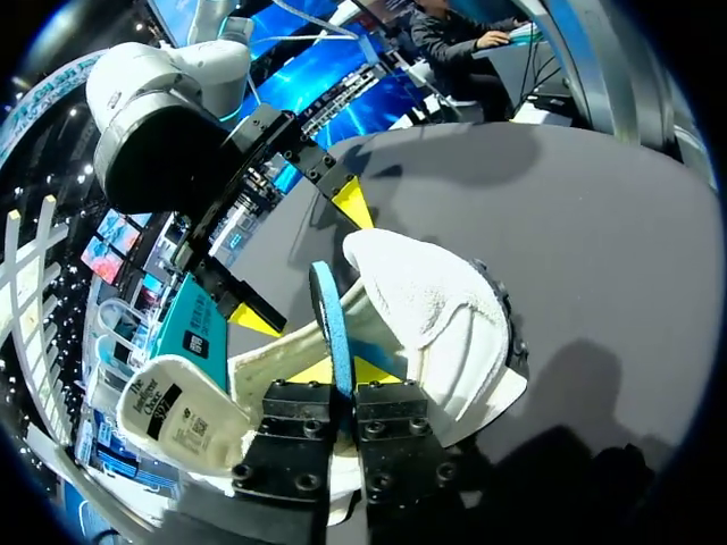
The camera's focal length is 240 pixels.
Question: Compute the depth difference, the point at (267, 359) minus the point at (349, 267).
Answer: -17.7 cm

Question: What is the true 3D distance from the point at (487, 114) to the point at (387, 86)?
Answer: 139.7 cm

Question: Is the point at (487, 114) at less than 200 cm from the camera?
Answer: Yes

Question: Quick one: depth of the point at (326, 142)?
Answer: 206.8 cm

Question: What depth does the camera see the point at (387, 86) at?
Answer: 189.8 cm

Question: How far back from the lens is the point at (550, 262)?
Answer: 13.3 cm

